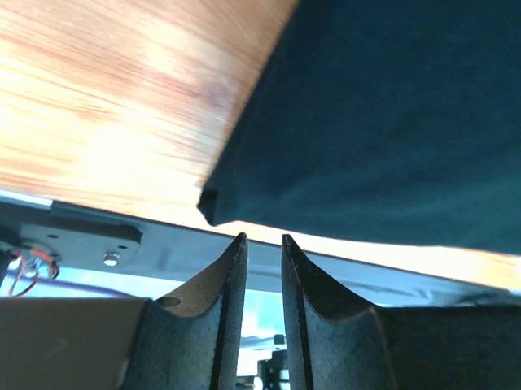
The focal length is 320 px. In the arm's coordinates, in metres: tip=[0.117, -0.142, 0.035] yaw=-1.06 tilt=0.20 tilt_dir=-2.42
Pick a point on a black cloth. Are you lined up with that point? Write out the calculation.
Black cloth: at (377, 133)
Going straight down, the gripper lands at: (262, 212)
Offset right in the picture ≈ 0.041 m
Offset up in the picture ≈ 0.054 m
Picture right, in the arm's axes = (cos(yaw), sin(yaw)) = (cos(-1.06), sin(-1.06)) = (0.489, -0.872)
Picture up, in the arm's axes = (-sin(yaw), cos(yaw)) = (0.872, 0.489)
Move = offset right × picture right + offset up × picture up = 0.041 × (0.489, -0.872) + 0.054 × (0.872, 0.489) = (0.067, -0.009) m
Goal = tip + move = (0.117, -0.142) + (0.067, -0.009) = (0.184, -0.151) m
Distance to move = √(0.067² + (-0.009)²) = 0.068 m
Lined up (within 0.02 m)? 0.068 ≥ 0.02, so no
